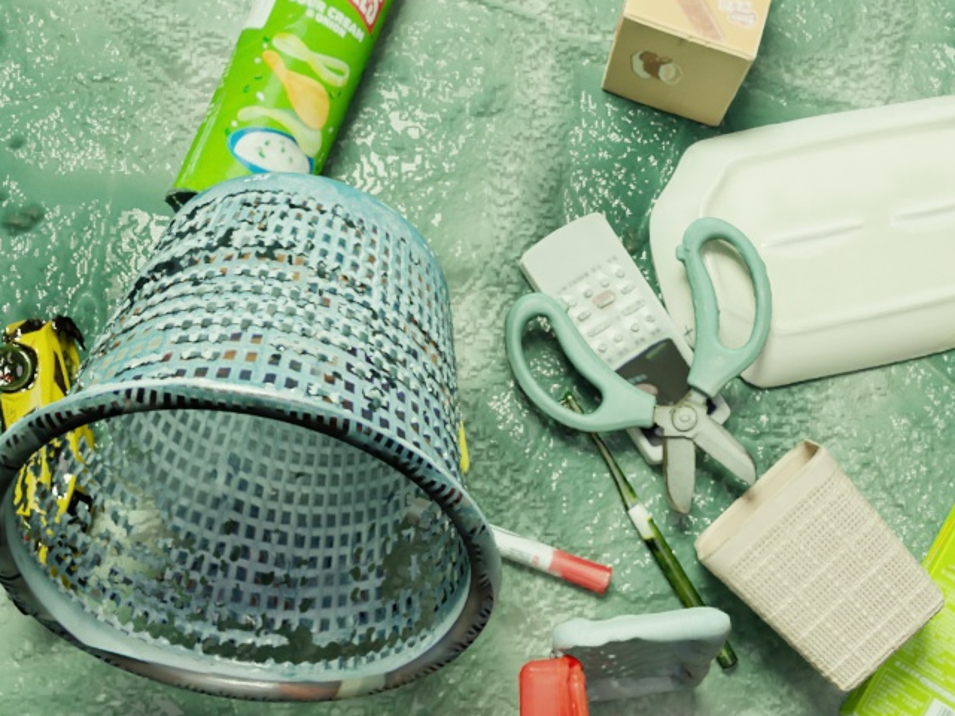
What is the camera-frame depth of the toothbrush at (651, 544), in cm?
79.2
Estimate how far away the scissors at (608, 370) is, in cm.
77.6
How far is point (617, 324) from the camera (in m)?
0.788
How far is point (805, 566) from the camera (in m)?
0.717
